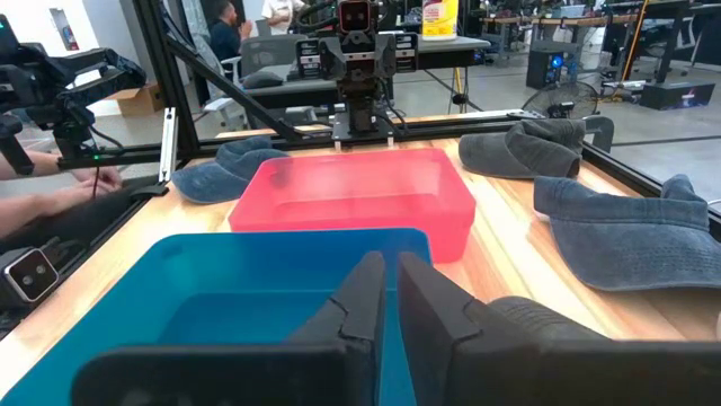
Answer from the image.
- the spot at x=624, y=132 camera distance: 303.7 cm
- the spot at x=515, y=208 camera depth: 49.0 cm
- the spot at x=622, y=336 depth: 29.9 cm
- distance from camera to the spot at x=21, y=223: 55.9 cm
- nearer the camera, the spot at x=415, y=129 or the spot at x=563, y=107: the spot at x=415, y=129
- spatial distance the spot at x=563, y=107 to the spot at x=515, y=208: 249.8 cm
